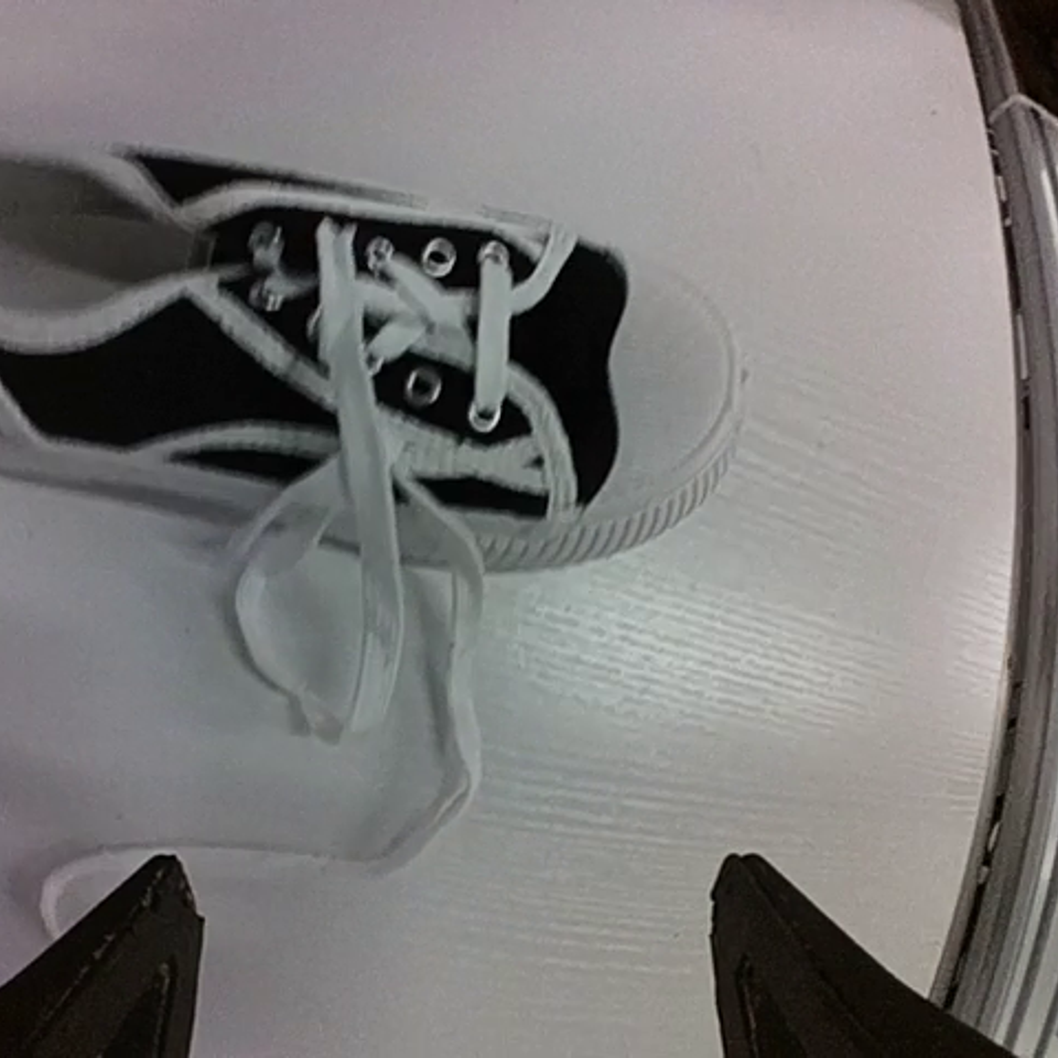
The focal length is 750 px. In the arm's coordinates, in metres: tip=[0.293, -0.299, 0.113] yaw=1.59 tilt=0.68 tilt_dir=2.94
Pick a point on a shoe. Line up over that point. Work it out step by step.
Shoe: pixel (397, 375)
Where the gripper would land: (392, 792)
Gap right in the image ≈ -0.004 m
Gap up in the image ≈ 0.102 m
Image right, in the arm's axes = (cos(yaw), sin(yaw)) = (cos(1.59), sin(1.59)) = (-0.019, 1.000)
Image up, in the arm's axes = (-sin(yaw), cos(yaw)) = (-1.000, -0.019)
Move = gap right * image right + gap up * image up = -0.004 * (-0.019, 1.000) + 0.102 * (-1.000, -0.019) = (-0.102, -0.006) m
Goal = tip + move = (0.293, -0.299) + (-0.102, -0.006) = (0.191, -0.305) m
Length of the move = sqrt((-0.102)^2 + (-0.006)^2) = 0.102 m
Lined up before moving (within 0.02 m)? 0.102 >= 0.02, so no
